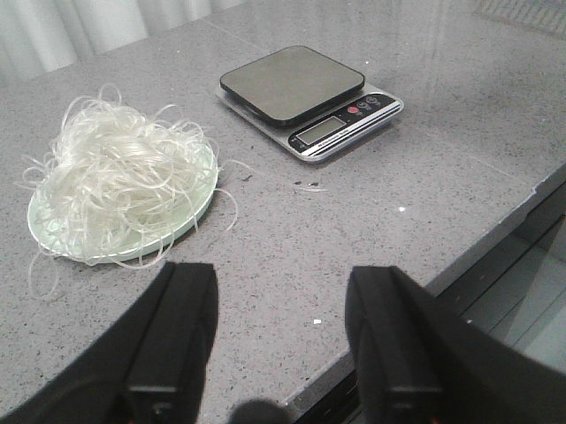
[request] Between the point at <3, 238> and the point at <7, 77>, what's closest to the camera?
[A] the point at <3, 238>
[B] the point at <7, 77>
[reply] A
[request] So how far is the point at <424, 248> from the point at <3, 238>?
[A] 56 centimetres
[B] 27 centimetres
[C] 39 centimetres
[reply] C
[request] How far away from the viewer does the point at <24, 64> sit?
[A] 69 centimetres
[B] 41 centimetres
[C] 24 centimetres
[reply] A
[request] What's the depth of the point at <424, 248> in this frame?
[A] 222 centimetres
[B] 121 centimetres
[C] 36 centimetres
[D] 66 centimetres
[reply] C
